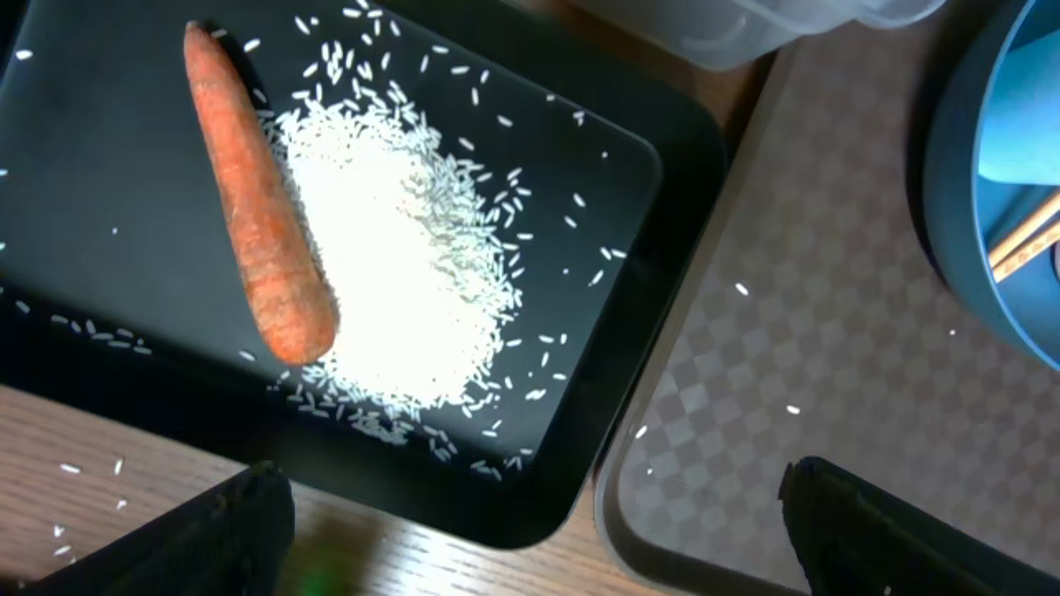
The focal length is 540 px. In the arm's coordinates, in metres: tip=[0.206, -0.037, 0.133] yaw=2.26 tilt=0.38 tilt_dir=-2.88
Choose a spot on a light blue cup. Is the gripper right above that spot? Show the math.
Light blue cup: at (969, 206)
Spot straight below the gripper: (479, 339)
Error right in the picture ~ 0.188 m
Error up in the picture ~ 0.057 m
Picture right, in the arm's axes = (cos(yaw), sin(yaw)) = (cos(2.26), sin(2.26)) = (-0.636, 0.772)
Picture up, in the arm's axes = (-sin(yaw), cos(yaw)) = (-0.772, -0.636)
Move = error right * picture right + error up * picture up = 0.188 * (-0.636, 0.772) + 0.057 * (-0.772, -0.636) = (-0.164, 0.109) m
New position = tip + move = (0.206, -0.037) + (-0.164, 0.109) = (0.042, 0.072) m
Distance to move = sqrt((-0.164)**2 + 0.109**2) = 0.197 m
Lined up (within 0.02 m)? 0.197 >= 0.02, so no
